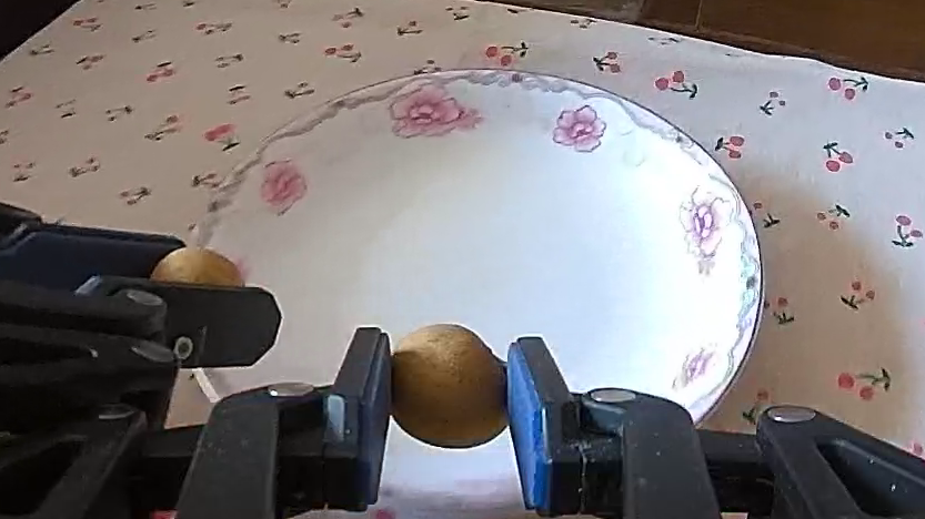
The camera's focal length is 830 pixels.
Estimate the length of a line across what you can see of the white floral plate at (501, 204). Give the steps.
True size ~ 18.5 cm
Edge pixels: (198, 226), (757, 252)
Apparent size = sqrt((757 - 198)**2 + (252 - 226)**2) = 560 px
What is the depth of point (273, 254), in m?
0.287
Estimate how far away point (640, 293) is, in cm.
27.0
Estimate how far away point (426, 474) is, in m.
0.222
